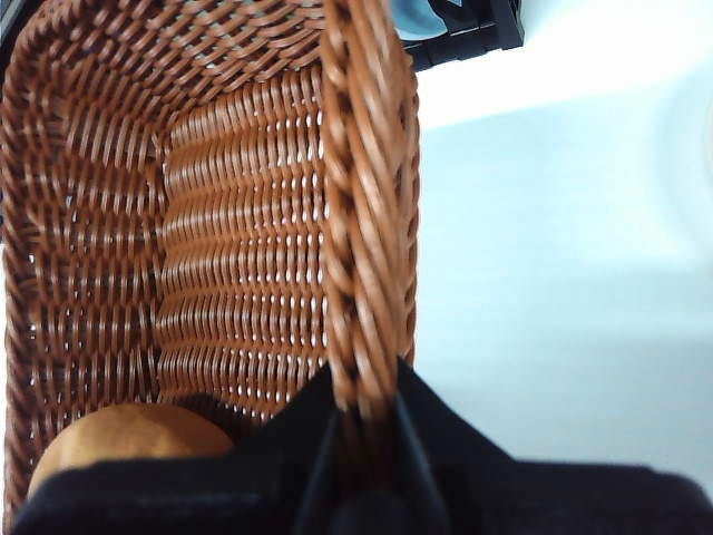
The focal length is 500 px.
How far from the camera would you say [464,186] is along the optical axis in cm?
37.4

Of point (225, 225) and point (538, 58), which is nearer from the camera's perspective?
point (225, 225)

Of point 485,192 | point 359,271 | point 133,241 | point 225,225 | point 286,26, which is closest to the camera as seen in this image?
point 359,271

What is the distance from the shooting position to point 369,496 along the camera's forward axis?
0.09 meters

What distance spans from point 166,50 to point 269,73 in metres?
0.04

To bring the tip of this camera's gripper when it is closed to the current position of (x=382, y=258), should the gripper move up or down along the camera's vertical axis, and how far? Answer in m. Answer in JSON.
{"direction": "up", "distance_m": 0.028}

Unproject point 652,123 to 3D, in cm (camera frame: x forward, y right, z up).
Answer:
(32.0, 18.2, 9.1)

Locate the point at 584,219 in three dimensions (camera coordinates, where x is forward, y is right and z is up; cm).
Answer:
(31.6, 13.7, 2.9)

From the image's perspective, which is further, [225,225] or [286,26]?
[225,225]

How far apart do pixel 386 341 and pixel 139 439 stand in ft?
0.39

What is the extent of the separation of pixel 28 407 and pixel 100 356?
0.03m

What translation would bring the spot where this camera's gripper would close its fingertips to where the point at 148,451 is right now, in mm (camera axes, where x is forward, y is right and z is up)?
(37, -73, -37)

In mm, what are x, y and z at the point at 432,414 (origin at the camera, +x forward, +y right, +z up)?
(95, 13, -28)

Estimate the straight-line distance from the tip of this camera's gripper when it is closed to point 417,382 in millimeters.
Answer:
27

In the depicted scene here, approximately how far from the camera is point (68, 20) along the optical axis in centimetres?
19.3

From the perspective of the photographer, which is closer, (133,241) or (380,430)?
(380,430)

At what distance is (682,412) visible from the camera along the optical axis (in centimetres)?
24.9

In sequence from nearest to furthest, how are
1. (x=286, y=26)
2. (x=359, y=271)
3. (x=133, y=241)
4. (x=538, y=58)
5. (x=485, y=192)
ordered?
(x=359, y=271)
(x=286, y=26)
(x=133, y=241)
(x=485, y=192)
(x=538, y=58)

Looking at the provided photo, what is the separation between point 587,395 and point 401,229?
214 millimetres

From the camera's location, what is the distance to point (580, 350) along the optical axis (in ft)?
0.94

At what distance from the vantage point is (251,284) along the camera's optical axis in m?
0.20

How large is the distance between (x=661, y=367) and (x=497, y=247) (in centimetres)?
11.9

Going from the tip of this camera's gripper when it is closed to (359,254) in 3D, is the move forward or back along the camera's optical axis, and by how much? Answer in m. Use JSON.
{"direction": "back", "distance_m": 0.032}

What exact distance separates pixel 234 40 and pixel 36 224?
11.7 centimetres

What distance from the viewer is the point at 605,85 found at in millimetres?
349

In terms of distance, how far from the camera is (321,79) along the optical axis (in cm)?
19.4

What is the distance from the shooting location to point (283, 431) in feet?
0.29
